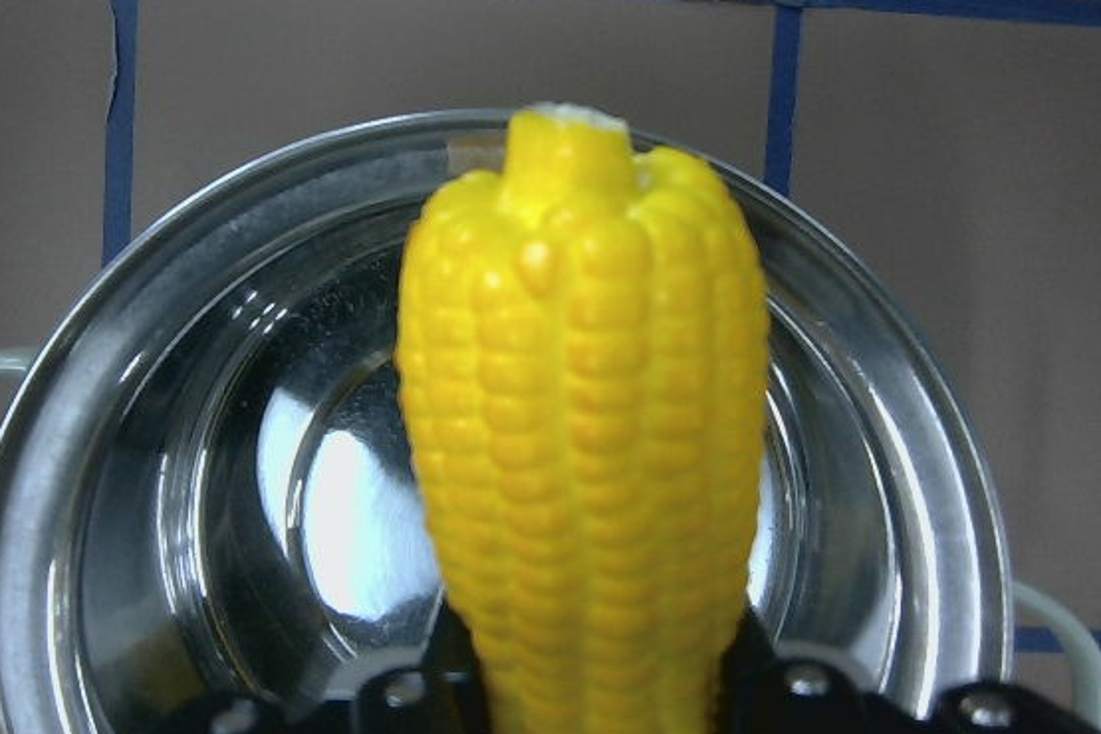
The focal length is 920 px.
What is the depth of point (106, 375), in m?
0.211
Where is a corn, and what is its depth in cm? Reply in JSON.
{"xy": [582, 352], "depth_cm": 11.3}
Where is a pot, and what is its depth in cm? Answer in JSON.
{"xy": [199, 510], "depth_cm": 27.9}
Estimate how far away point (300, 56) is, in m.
0.335
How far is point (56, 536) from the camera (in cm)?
21.4
